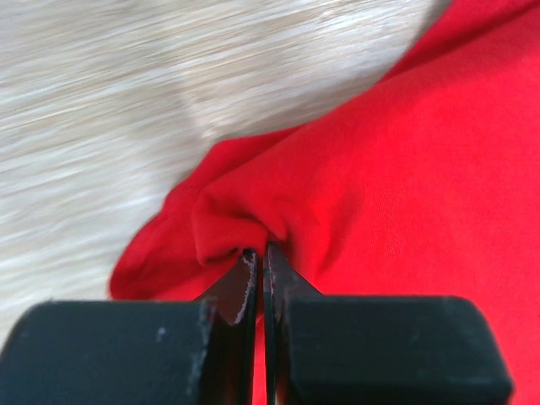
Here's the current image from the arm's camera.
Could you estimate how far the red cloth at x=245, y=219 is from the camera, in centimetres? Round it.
Somewhere near 15 cm.
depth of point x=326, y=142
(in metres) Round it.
I'd say 0.14 m.
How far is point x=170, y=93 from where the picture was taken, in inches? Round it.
It's about 6 in away.
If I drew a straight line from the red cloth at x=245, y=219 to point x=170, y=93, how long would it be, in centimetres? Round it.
They're about 6 cm apart.
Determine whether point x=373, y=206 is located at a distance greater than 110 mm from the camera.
Yes
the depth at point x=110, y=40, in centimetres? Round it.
About 13 cm from the camera.
